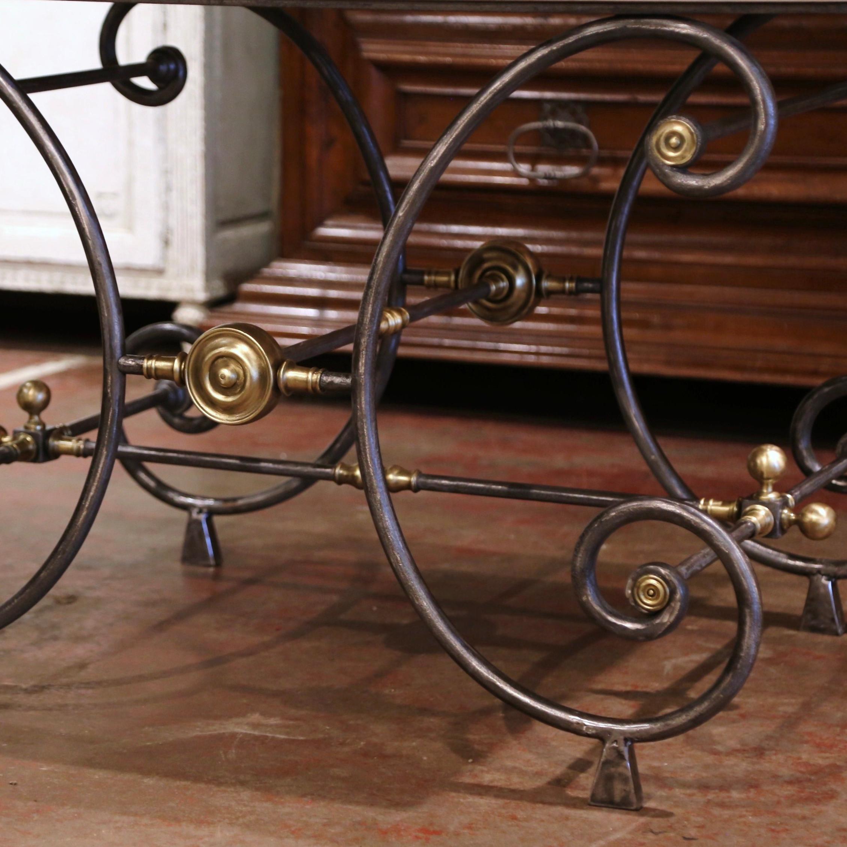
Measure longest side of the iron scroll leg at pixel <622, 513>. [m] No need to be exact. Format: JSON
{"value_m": 0.7}
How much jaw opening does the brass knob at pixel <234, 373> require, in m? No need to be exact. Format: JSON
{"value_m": 0.1}
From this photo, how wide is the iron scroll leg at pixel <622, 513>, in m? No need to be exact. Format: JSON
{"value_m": 0.3}
